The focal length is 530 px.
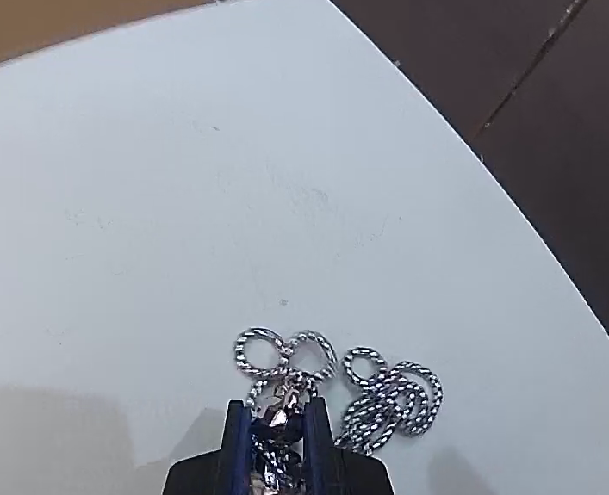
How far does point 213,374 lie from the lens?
0.468ft

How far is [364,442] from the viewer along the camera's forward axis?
5.65 inches

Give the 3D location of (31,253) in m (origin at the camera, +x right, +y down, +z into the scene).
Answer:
(-0.080, 0.001, 0.142)

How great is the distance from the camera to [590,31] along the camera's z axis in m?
0.450

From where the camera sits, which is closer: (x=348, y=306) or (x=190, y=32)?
(x=348, y=306)

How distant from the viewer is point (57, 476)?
11.6cm

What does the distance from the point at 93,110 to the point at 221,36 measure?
0.221ft

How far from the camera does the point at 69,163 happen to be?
0.160 meters

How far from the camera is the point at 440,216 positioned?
195mm

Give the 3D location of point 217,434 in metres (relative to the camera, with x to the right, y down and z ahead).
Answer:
(-0.023, 0.050, 0.135)

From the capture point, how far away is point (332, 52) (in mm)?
223

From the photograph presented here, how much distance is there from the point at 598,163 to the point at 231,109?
46.2 cm

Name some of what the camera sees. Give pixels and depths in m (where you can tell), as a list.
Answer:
- white table (12,289): 0.135 m
- silver twisted chain (379,392)

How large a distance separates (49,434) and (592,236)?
0.573 m

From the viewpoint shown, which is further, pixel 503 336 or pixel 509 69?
pixel 509 69

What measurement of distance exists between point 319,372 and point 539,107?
0.502m

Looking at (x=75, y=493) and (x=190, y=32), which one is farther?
(x=190, y=32)

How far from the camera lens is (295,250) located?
6.69 inches
